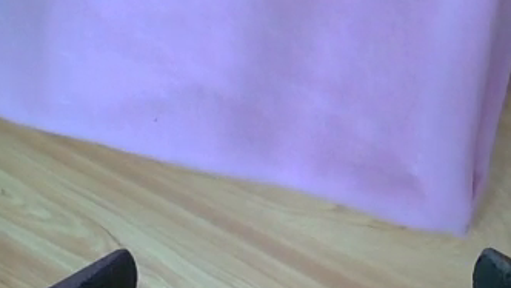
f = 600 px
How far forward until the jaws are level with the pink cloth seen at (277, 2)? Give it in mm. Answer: About 114 millimeters
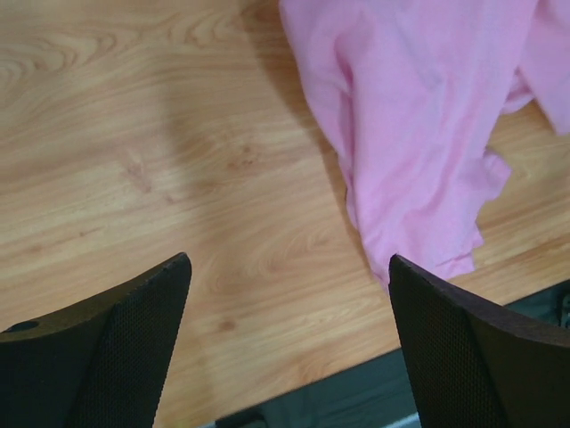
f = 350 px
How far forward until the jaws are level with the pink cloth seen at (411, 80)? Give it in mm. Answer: About 155 millimeters
